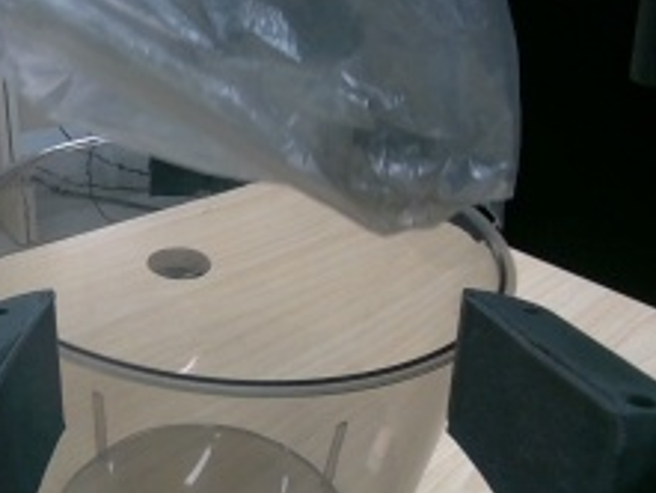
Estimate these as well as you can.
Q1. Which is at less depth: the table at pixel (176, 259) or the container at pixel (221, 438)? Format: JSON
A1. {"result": "container"}

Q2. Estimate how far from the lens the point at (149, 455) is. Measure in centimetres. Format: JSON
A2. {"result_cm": 14.3}

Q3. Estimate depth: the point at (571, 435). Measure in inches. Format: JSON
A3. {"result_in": 3.2}

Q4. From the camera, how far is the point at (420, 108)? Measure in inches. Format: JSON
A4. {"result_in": 6.2}

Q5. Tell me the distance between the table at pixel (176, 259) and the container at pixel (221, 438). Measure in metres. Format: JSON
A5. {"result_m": 0.122}

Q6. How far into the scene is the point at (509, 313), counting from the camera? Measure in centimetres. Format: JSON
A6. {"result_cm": 10.0}

